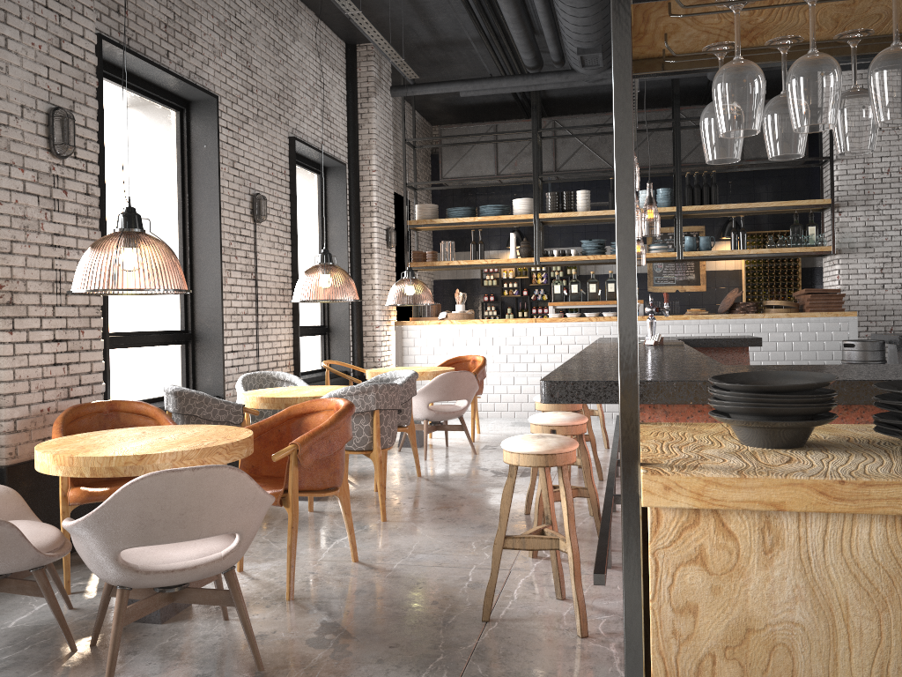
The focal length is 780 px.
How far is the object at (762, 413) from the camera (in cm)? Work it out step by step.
Edge pixels: (712, 410), (834, 414)
Actual span ≈ 26.2 cm
Span in the image = √((834 - 712)² + (414 - 410)²) = 122 px
Distance = focal length · actual span / span in the image = 780 · 26.2 / 122 = 167.5 cm
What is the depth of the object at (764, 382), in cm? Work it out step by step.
Edge pixels: (708, 381), (833, 381)
Actual span ≈ 26.8 cm
Span in the image = 833 - 708 = 125 px
Distance = focal length · actual span / span in the image = 780 · 26.8 / 125 = 167.2 cm
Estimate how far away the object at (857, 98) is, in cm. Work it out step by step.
Edge pixels: (856, 29), (856, 154)
Actual span ≈ 28.2 cm
Span in the image = 154 - 29 = 125 px
Distance = focal length · actual span / span in the image = 780 · 28.2 / 125 = 176.0 cm
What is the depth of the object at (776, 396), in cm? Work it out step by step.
Edge pixels: (711, 394), (836, 395)
Actual span ≈ 26.9 cm
Span in the image = √((836 - 711)² + (395 - 394)²) = 125 px
Distance = focal length · actual span / span in the image = 780 · 26.9 / 125 = 167.9 cm
